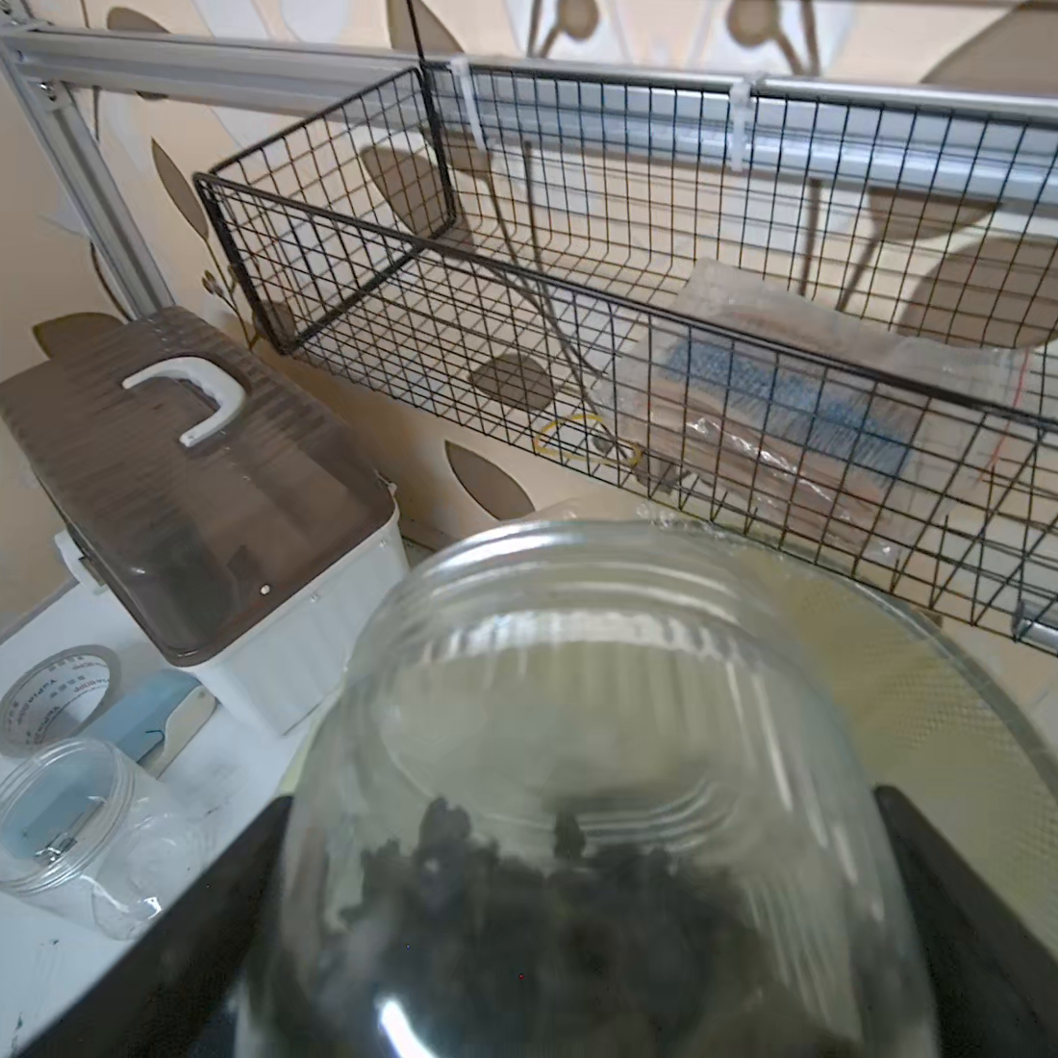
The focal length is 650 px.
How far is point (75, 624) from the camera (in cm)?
65.3
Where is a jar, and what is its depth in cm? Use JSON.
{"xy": [585, 855], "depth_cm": 6.8}
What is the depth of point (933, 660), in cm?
25.0
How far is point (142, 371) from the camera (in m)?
0.583
